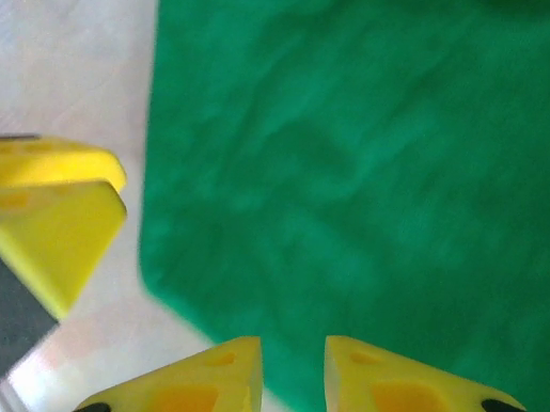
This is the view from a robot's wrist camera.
Prompt: Depth of the point at 391,320 from the viewer? A rough figure will do.
Response: 139 mm.

Prompt: is the point at 485,284 nearer to camera compared to the point at 305,255
Response: Yep.

Prompt: I'd like to know the distance between the point at 13,151 and the point at 440,251. A rough figure will do.
Response: 155 mm.

